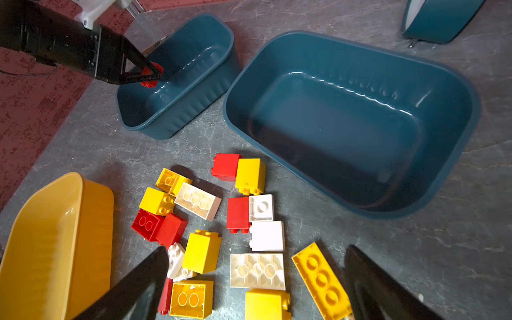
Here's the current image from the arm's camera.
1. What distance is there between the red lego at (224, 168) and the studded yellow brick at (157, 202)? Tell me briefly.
I'd say 118 millimeters.
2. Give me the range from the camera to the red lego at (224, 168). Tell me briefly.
That's 256 millimeters.
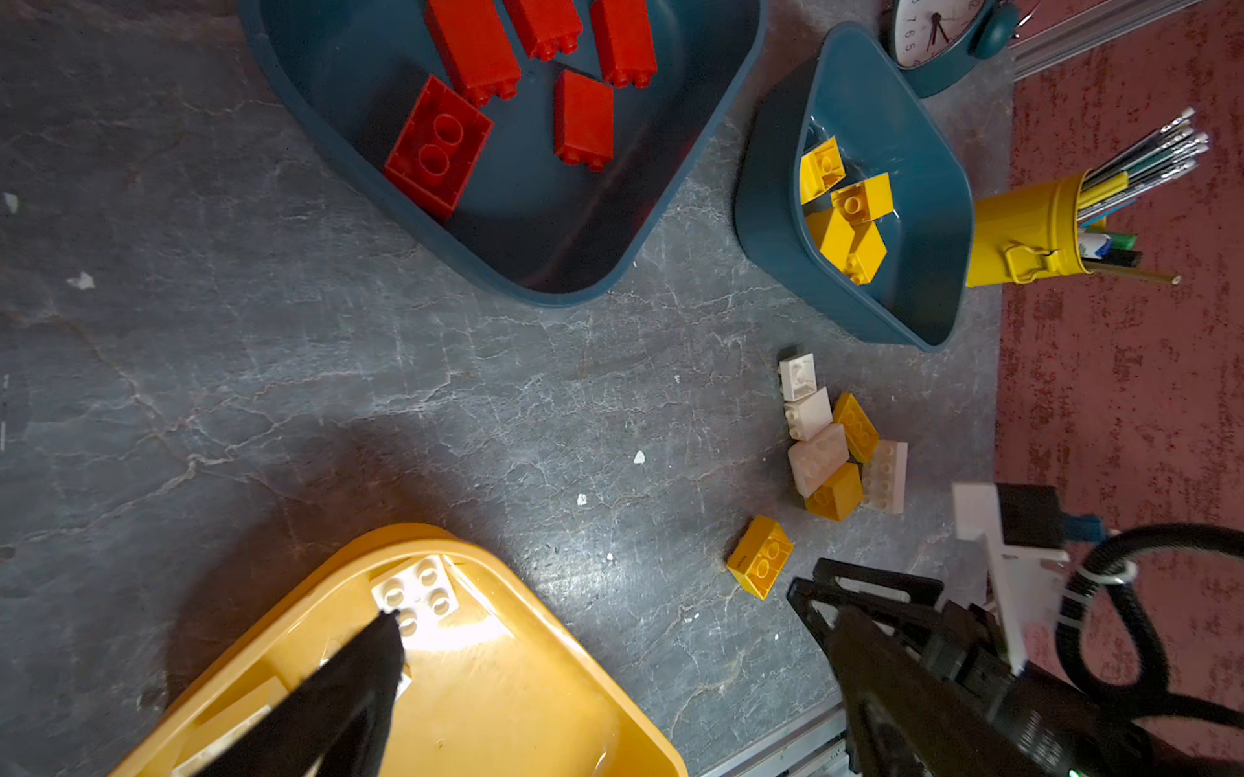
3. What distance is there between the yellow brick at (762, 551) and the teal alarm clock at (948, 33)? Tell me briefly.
I'd say 450 millimeters.
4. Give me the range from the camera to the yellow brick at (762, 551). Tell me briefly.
That's 331 millimeters.
